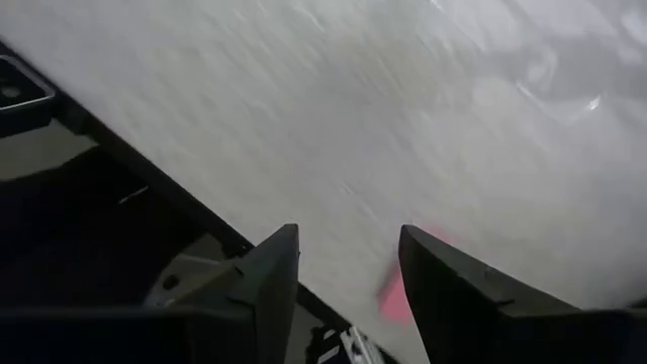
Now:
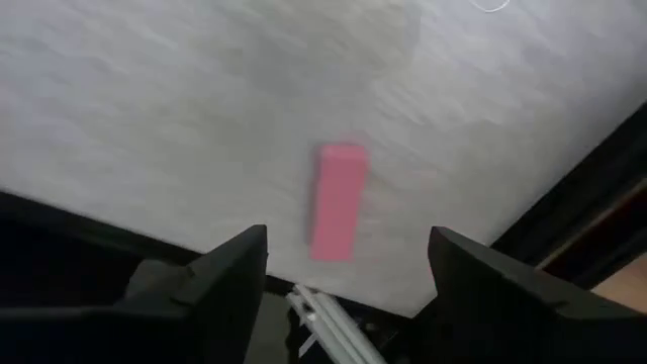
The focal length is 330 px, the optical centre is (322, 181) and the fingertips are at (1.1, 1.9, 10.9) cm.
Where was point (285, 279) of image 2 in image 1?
[345, 318]
